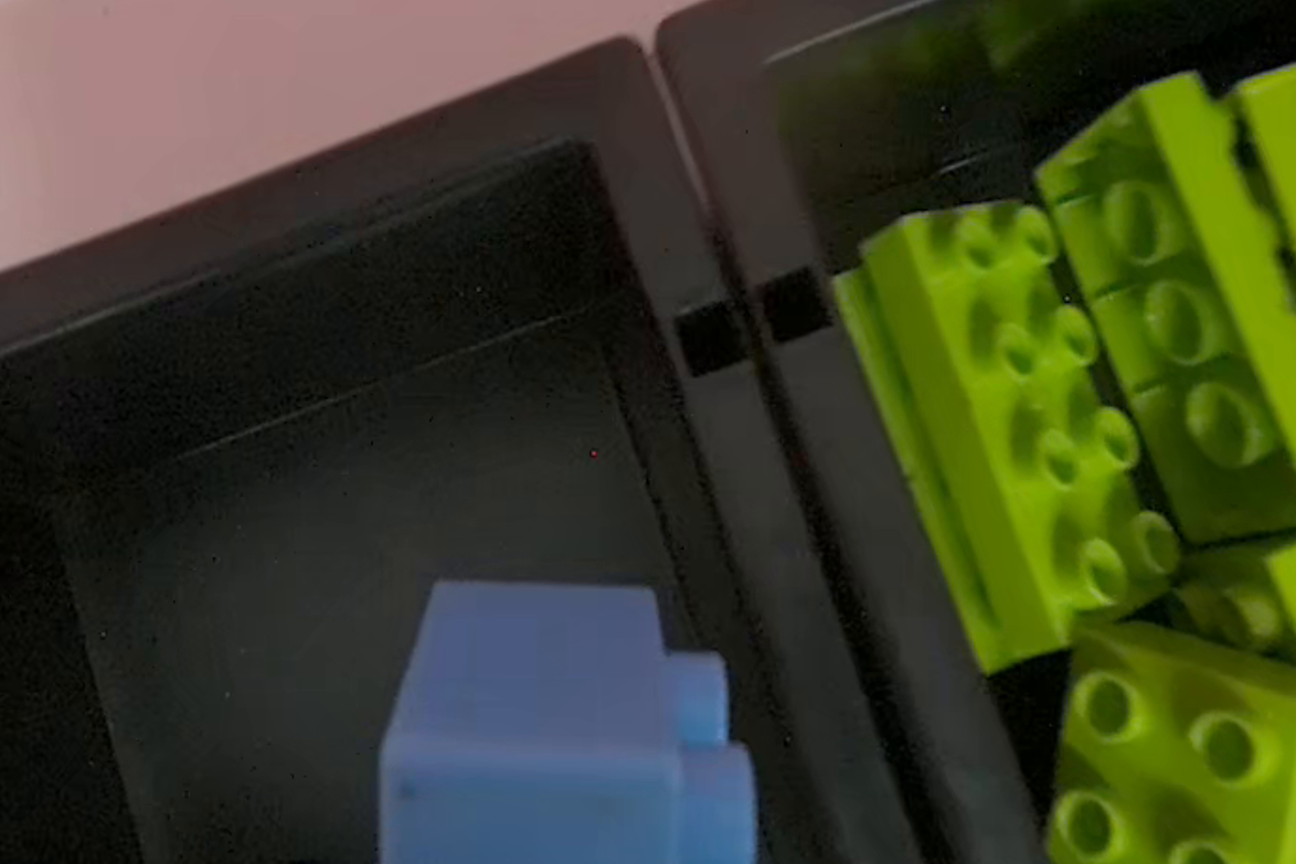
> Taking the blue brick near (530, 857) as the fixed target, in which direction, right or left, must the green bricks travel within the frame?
Left
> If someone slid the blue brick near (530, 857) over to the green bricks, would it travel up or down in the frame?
Up
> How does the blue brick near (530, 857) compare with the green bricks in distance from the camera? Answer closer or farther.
Closer
